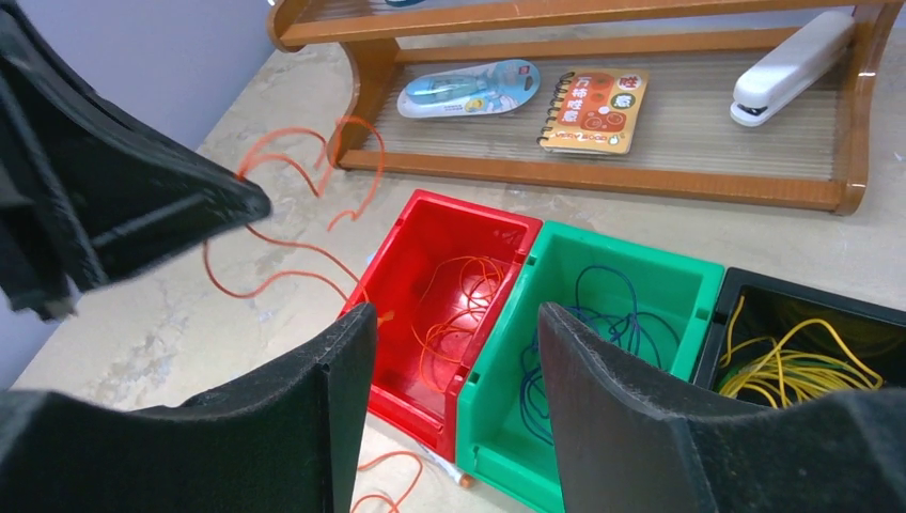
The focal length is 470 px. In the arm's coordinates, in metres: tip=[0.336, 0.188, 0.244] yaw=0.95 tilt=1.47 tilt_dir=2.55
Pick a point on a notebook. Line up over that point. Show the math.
Notebook: pixel (595, 104)
Spot straight below the gripper: (571, 447)
Gap right in the picture ≈ 0.068 m
Gap up in the picture ≈ 0.297 m
Picture right, in the arm's axes = (cos(yaw), sin(yaw)) = (cos(0.95), sin(0.95)) = (0.582, 0.813)
Picture up, in the arm's axes = (-sin(yaw), cos(yaw)) = (-0.813, 0.582)
Move = gap right × picture right + gap up × picture up = 0.068 × (0.582, 0.813) + 0.297 × (-0.813, 0.582) = (-0.202, 0.228) m
Target = tip + move = (0.336, 0.188) + (-0.202, 0.228) = (0.134, 0.416) m
Length of the move = √((-0.202)² + 0.228²) = 0.305 m
Lined up before the move (within 0.02 m)? 0.305 ≥ 0.02, so no
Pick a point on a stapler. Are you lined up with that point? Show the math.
Stapler: pixel (803, 58)
Spot straight below the gripper: (571, 447)
Gap right in the picture ≈ 0.223 m
Gap up in the picture ≈ 0.257 m
Picture right, in the arm's axes = (cos(yaw), sin(yaw)) = (cos(0.95), sin(0.95)) = (0.582, 0.813)
Picture up, in the arm's axes = (-sin(yaw), cos(yaw)) = (-0.813, 0.582)
Move = gap right × picture right + gap up × picture up = 0.223 × (0.582, 0.813) + 0.257 × (-0.813, 0.582) = (-0.079, 0.331) m
Target = tip + move = (0.336, 0.188) + (-0.079, 0.331) = (0.257, 0.519) m
Length of the move = √((-0.079)² + 0.331²) = 0.340 m
Lined up (within 0.02 m)? 0.340 ≥ 0.02, so no
